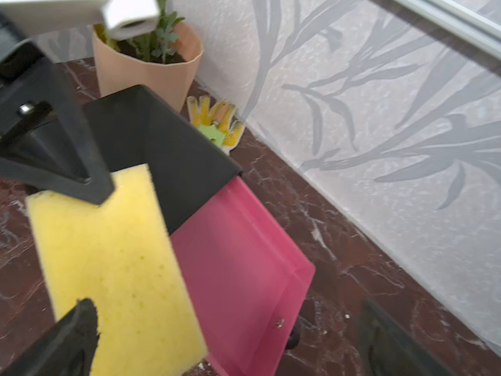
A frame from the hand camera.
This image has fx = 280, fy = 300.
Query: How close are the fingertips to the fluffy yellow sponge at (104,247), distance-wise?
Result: Around 92 mm
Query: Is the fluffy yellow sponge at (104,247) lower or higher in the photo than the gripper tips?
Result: Higher
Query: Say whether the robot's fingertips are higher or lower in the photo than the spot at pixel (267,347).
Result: Higher
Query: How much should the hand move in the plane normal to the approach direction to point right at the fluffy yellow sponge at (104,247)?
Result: 68 mm left, then 27 mm down
